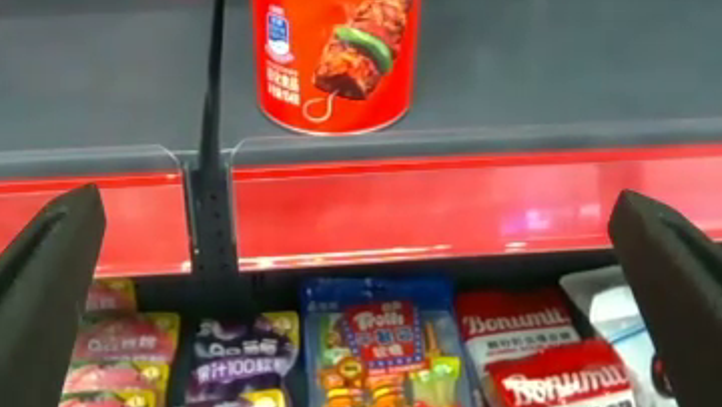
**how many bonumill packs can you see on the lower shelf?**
there are two of them.

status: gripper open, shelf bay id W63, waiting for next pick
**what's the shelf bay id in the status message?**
it's W63

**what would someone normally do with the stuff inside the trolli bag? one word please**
eat

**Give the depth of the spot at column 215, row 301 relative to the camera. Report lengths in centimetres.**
Around 69.4 cm.

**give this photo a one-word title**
snacks

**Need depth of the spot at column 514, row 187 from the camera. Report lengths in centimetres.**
That's 25.8 cm.

